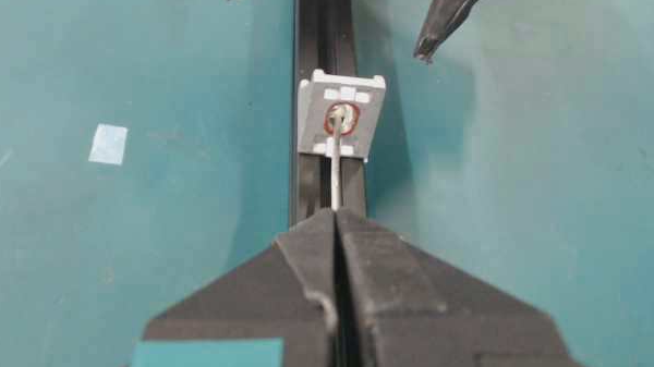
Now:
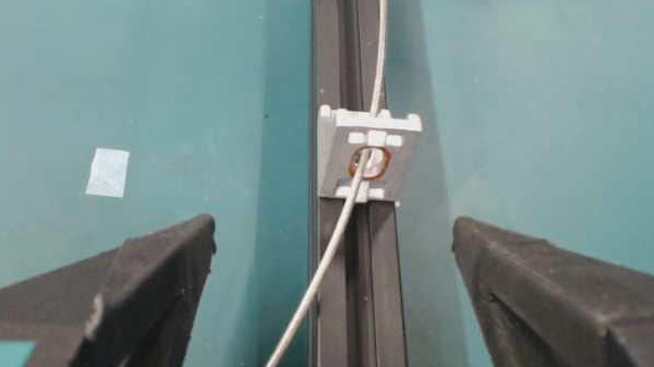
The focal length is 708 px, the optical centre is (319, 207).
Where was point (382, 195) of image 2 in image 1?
[352, 151]
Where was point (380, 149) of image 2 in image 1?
[351, 106]
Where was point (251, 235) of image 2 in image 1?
[236, 200]
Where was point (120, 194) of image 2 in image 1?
[119, 162]
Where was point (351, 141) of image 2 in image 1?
[326, 97]
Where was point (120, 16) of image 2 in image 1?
[120, 17]
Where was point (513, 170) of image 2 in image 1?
[470, 156]
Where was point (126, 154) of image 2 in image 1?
[125, 130]
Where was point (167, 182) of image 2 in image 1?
[161, 154]
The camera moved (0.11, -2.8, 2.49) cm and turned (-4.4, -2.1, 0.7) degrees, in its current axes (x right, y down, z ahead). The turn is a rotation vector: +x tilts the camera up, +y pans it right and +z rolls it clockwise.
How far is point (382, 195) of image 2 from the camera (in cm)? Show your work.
Match in image 1: (352, 151)
Lens distortion: small
With the camera's turn undone = (352, 151) rotated by (4.4, 2.1, -0.7) degrees = (377, 95)
Parallax in y = 95 - 195 = -100 px
Pixels from centre = 95 - 207 = -112 px
Depth = (focal length * move down - pixels from centre * move ahead) / parallax = (708 * (-2.8) - (-112) * 2.49) / (-100) = (-1982.4 - (-278.88)) / (-100) = -1703.52 / (-100) = 17.0 cm
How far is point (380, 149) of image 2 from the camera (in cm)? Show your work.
Match in image 1: (351, 106)
Lens distortion: small
With the camera's turn undone = (351, 106) rotated by (4.4, 2.1, -0.7) degrees = (376, 49)
Parallax in y = 49 - 149 = -100 px
Pixels from centre = 49 - 207 = -158 px
Depth = (focal length * move down - pixels from centre * move ahead) / parallax = (708 * (-2.8) - (-158) * 2.49) / (-100) = (-1982.4 - (-393.42)) / (-100) = -1588.98 / (-100) = 15.9 cm
